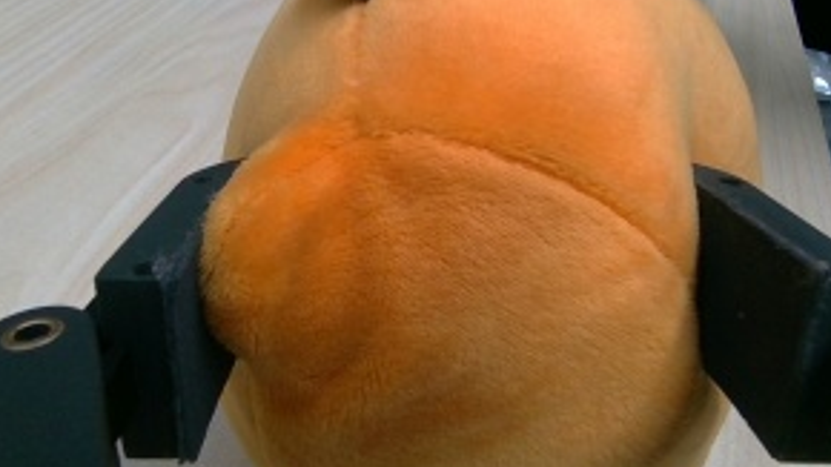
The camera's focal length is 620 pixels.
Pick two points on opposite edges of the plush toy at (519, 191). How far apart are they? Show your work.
Actual size ≈ 5.6 cm
Opposite edges: (224, 191), (692, 191)
Size in pixels = 692 - 224 = 468 px
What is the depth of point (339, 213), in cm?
6.7
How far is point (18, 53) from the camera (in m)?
0.23
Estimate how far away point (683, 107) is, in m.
0.08
